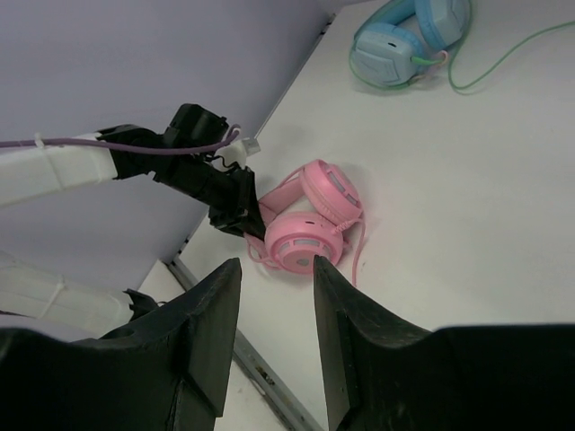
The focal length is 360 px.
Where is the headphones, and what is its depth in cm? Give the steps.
Pixel: (298, 235)
Edge pixels: (297, 273), (319, 160)
Size in the image = sqrt((319 - 297)^2 + (273 - 160)^2) = 115 px
Real size: about 16.2 cm
Depth = focal length * real size / size in the image = 360 * 16.2 / 115 = 50.7 cm
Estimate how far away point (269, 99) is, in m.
0.865
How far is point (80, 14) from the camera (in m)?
0.613
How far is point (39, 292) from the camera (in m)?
0.441
